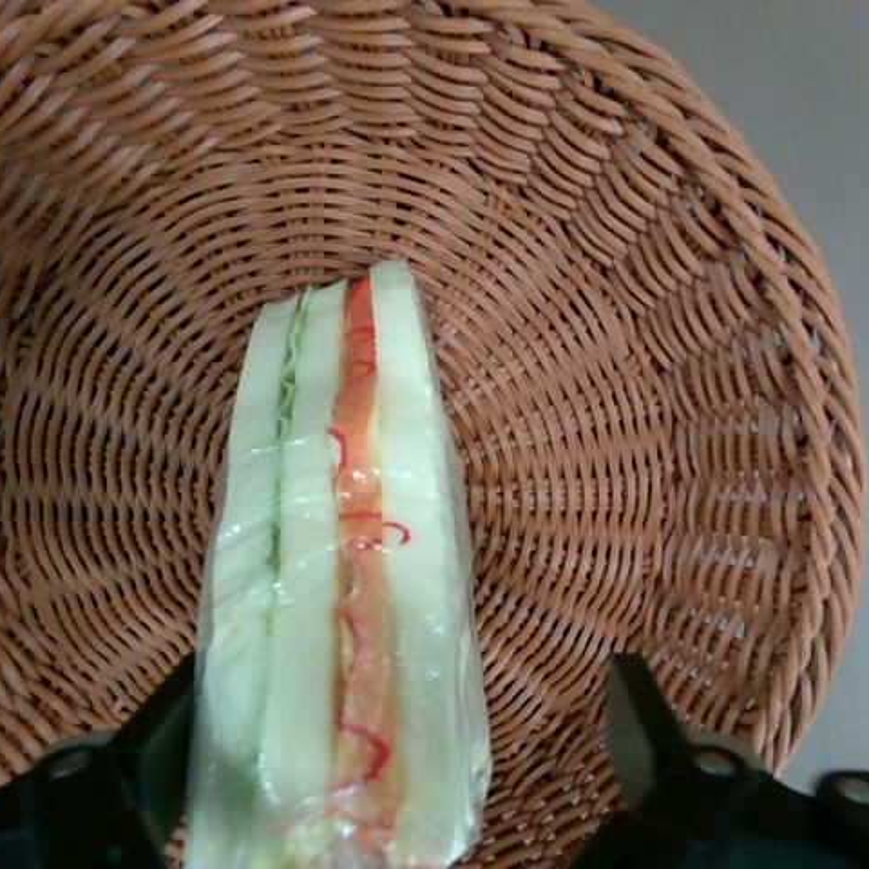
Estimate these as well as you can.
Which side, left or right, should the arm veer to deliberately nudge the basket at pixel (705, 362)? Right
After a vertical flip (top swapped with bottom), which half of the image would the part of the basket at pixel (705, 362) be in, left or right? Right
